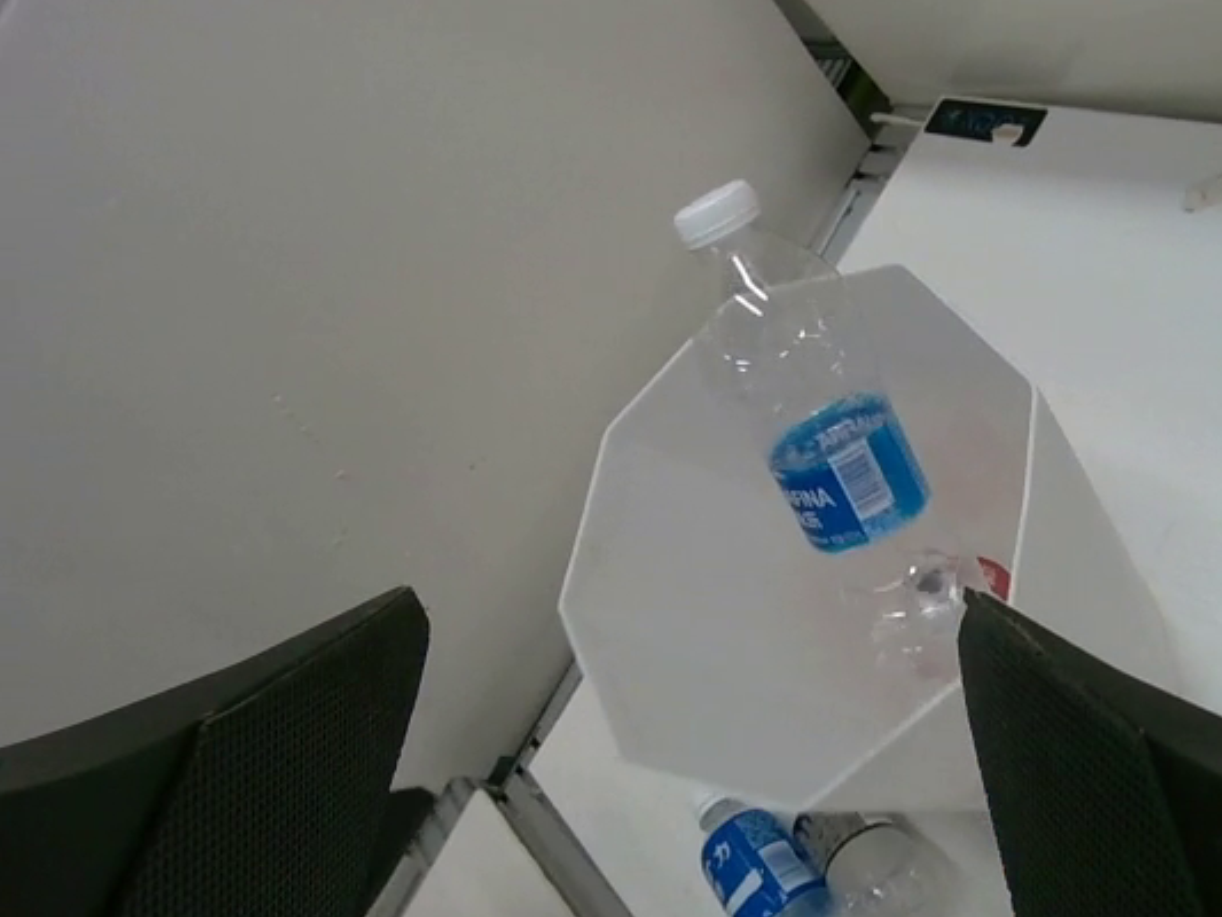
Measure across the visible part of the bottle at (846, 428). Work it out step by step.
Actual span ~ 5.8 cm
Edges: (769, 465), (893, 406)
Span in the image = sqrt((893 - 769)**2 + (465 - 406)**2) = 137 px
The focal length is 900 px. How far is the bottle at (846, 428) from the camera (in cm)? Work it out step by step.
Depth = focal length * actual span / span in the image = 900 * 5.8 / 137 = 38.1 cm
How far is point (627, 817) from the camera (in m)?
0.713
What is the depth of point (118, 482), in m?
0.579
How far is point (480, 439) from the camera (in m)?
0.736
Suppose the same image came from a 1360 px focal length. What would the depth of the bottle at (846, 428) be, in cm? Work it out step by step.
Depth = focal length * actual span / span in the image = 1360 * 5.8 / 137 = 57.6 cm
